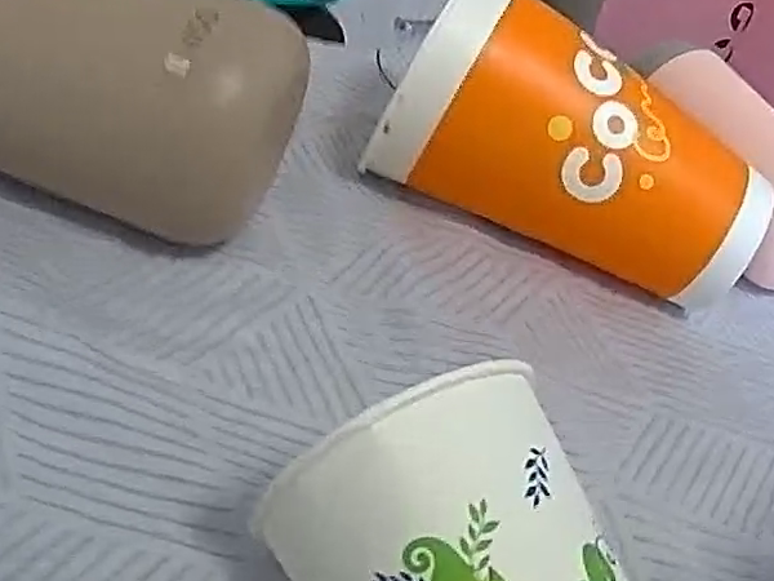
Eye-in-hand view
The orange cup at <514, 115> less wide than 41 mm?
No
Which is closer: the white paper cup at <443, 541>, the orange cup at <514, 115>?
The white paper cup.
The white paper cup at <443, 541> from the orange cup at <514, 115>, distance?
180 mm
